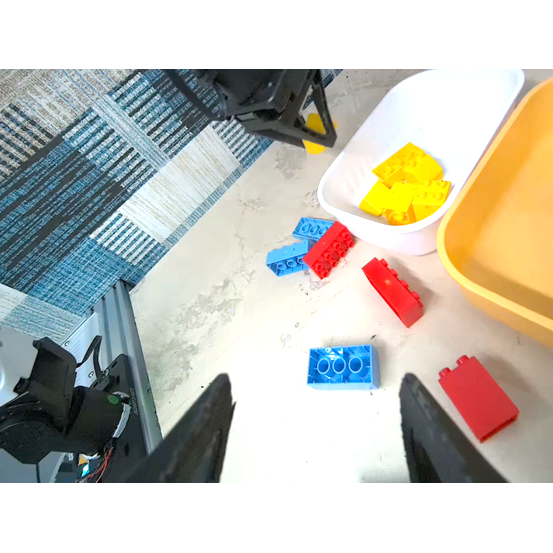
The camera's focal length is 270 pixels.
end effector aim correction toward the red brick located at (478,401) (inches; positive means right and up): 4.4, -3.5
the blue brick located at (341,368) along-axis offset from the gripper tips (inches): 4.8
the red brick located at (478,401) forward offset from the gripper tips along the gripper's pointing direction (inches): 2.4
